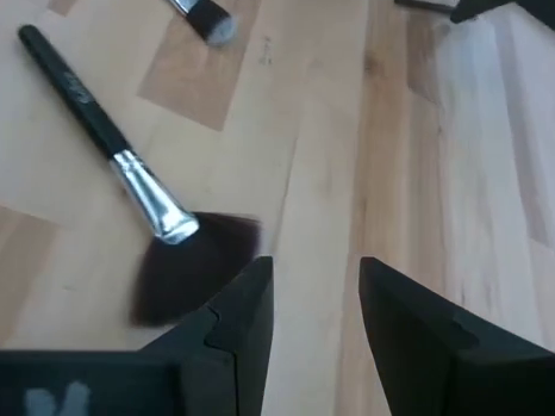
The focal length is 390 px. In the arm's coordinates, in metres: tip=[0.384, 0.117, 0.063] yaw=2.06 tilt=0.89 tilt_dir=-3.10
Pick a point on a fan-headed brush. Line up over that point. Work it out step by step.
Fan-headed brush: pixel (130, 177)
Going straight down, the gripper lands at: (221, 306)
Offset right in the picture ≈ -0.047 m
Offset up in the picture ≈ 0.049 m
Picture right, in the arm's axes = (cos(yaw), sin(yaw)) = (cos(2.06), sin(2.06)) = (-0.470, 0.883)
Picture up, in the arm's axes = (-sin(yaw), cos(yaw)) = (-0.883, -0.470)
Move = offset right · picture right + offset up · picture up = -0.047 · (-0.470, 0.883) + 0.049 · (-0.883, -0.470) = (-0.021, -0.065) m
Goal = tip + move = (0.384, 0.117) + (-0.021, -0.065) = (0.363, 0.052) m
Length of the move = √((-0.021)² + (-0.065)²) = 0.068 m
Lined up to begin with (within 0.02 m)? 0.068 ≥ 0.02, so no
